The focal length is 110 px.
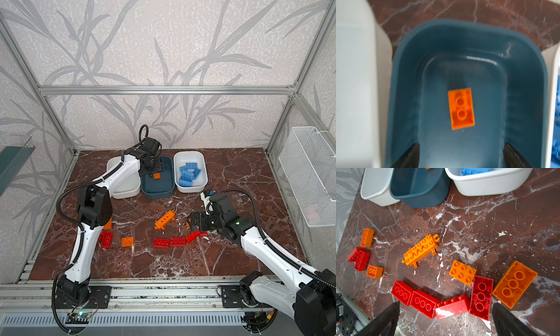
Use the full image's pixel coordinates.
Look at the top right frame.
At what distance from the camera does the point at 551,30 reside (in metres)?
0.181

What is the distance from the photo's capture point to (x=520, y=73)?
0.140 metres

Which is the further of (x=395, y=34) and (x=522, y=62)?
(x=395, y=34)

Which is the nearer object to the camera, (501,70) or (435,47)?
(435,47)

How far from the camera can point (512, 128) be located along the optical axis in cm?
15.3

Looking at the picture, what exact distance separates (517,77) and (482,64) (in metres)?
0.054

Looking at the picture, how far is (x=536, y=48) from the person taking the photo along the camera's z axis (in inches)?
4.37

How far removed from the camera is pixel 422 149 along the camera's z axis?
16.4cm

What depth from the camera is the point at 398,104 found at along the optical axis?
0.359ft

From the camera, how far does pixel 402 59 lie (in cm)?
10.9

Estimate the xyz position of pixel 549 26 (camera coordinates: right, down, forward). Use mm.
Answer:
(189, -100, 182)

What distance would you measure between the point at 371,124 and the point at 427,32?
143 mm

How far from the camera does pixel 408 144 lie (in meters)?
0.140

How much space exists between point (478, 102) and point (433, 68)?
0.086 m

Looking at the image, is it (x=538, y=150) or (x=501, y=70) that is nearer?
(x=538, y=150)

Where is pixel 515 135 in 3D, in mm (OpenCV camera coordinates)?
(101, 71, 146)

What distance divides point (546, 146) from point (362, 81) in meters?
0.247

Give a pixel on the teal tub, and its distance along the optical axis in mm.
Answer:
(474, 27), 108 mm
